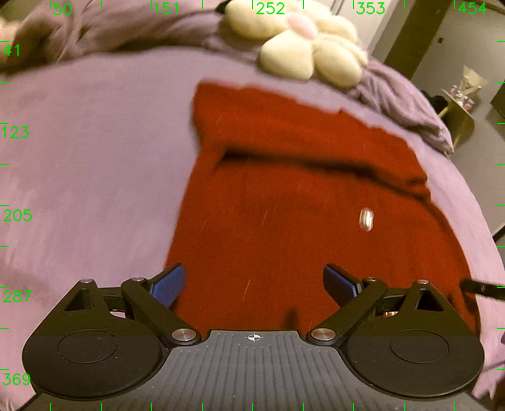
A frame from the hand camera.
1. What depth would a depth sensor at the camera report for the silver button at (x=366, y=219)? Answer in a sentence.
The camera sees the silver button at (x=366, y=219) at a depth of 265 millimetres.
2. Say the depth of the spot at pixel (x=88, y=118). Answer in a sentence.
The spot at pixel (x=88, y=118) has a depth from the camera of 277 millimetres.
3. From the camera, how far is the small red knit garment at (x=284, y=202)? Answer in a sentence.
The range from the camera to the small red knit garment at (x=284, y=202) is 244 millimetres.
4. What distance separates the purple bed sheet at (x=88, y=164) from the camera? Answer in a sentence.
The purple bed sheet at (x=88, y=164) is at a depth of 229 millimetres.
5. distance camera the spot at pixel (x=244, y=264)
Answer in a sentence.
From the lens, the spot at pixel (x=244, y=264) is about 197 millimetres away.
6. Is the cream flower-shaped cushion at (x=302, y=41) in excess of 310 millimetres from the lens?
Yes
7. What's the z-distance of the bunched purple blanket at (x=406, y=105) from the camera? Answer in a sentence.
Along the camera's viewing axis, the bunched purple blanket at (x=406, y=105) is 576 millimetres out.
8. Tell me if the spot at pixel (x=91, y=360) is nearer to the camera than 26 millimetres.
No
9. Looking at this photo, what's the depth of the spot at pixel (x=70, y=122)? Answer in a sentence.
Seen from the camera, the spot at pixel (x=70, y=122) lies at a depth of 262 millimetres.
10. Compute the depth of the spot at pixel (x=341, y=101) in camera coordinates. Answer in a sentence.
The camera is separated from the spot at pixel (x=341, y=101) by 570 millimetres.
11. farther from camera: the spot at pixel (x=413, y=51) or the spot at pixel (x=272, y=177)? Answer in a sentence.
Looking at the spot at pixel (x=413, y=51) and the spot at pixel (x=272, y=177), the one further back is the spot at pixel (x=413, y=51).
